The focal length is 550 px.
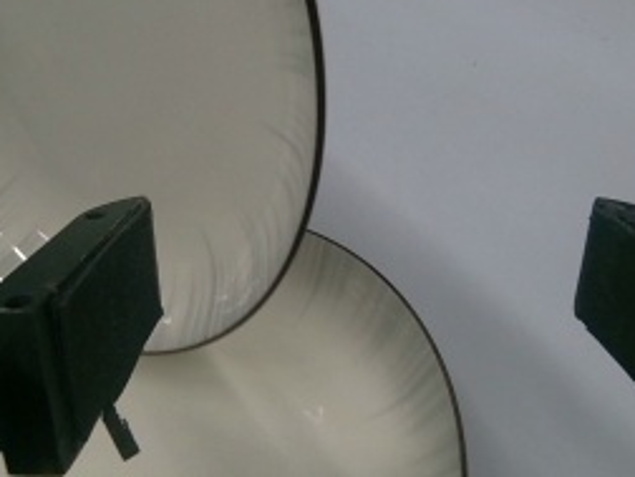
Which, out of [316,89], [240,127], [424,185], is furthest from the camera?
[424,185]

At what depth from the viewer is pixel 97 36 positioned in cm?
16.6

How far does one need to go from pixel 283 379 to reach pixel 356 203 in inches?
3.97

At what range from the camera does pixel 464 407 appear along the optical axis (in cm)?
19.0

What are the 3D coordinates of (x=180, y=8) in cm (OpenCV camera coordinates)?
(-3.8, -6.3, 14.7)

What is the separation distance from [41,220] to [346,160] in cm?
14.8

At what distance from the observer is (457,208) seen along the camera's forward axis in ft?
0.84

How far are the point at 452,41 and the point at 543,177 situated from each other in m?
0.14

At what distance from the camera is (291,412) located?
0.608ft

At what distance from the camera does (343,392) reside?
7.18 inches

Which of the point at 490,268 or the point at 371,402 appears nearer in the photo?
the point at 371,402

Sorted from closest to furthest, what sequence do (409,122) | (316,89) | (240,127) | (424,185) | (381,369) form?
(316,89) < (240,127) < (381,369) < (424,185) < (409,122)

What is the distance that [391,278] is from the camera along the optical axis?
23.0 centimetres

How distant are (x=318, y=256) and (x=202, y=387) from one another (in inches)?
2.43

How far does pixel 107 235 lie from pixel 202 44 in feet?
0.28

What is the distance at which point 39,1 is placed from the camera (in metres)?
0.17

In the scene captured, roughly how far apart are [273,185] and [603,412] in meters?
0.13

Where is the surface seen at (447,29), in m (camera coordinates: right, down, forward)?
(0.090, -0.146, 0.373)

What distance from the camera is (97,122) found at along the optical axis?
17.9 cm

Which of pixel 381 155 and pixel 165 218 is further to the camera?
pixel 381 155

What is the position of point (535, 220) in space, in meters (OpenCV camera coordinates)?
(0.098, -0.008, 0.244)

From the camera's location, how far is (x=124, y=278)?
84mm
